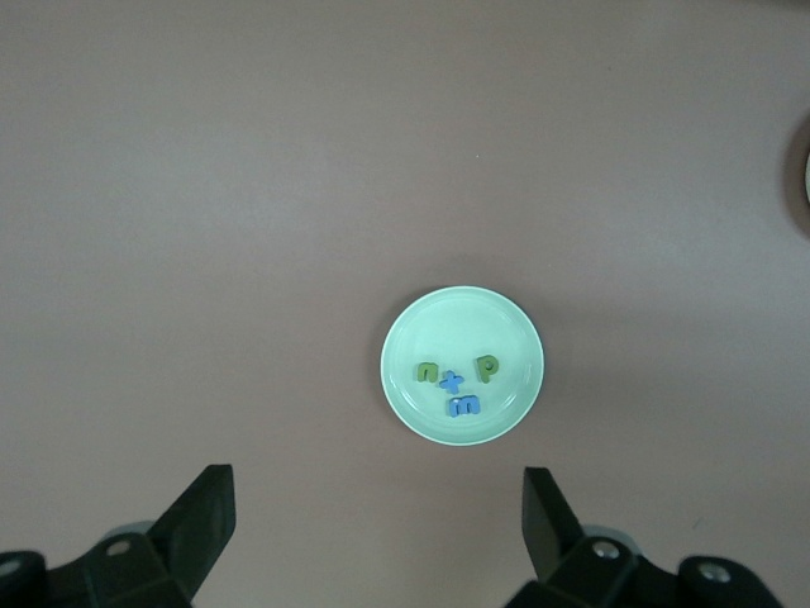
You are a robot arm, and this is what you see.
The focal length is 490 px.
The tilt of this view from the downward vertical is 7°.
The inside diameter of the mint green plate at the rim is 7.4 inches.
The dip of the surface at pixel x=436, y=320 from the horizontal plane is 2°.
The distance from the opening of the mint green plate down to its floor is 0.9 inches.
